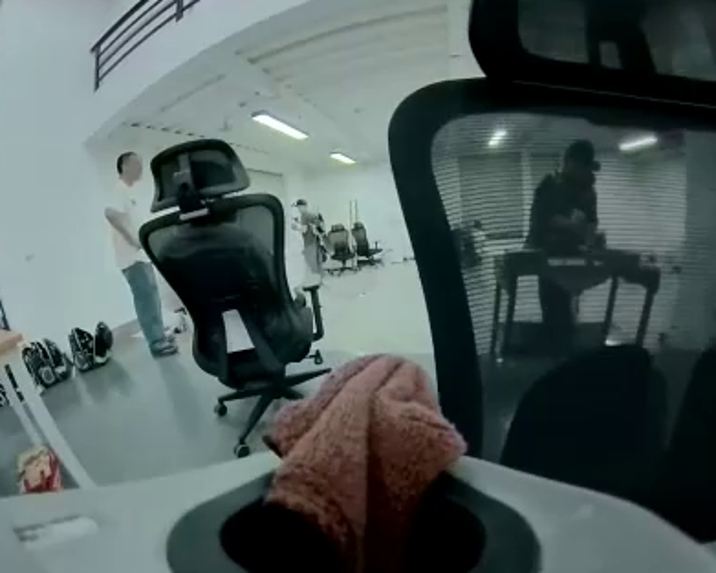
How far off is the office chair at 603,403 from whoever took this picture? About 0.17 m
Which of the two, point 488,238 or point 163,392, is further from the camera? Point 163,392
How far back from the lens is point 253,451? About 1.02 m
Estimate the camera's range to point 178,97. About 2.41 m
